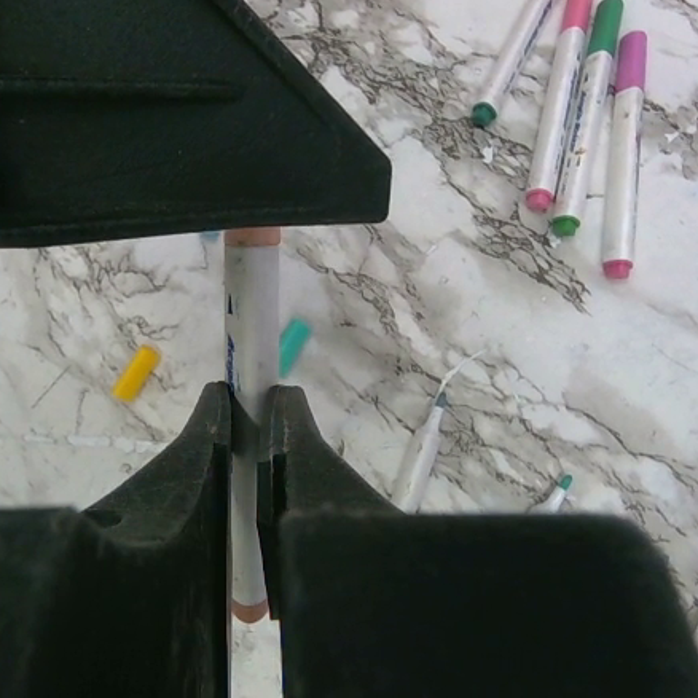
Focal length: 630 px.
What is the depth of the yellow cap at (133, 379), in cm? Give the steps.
Real size: about 3.2 cm
Opposite edges: (120, 399), (154, 348)
Apparent size = sqrt((154 - 120)^2 + (399 - 348)^2) = 61 px
Depth = focal length * real size / apparent size = 630 * 3.2 / 61 = 33.0 cm
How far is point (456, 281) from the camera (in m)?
0.315
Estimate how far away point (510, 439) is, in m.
0.298
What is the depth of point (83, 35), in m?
0.100
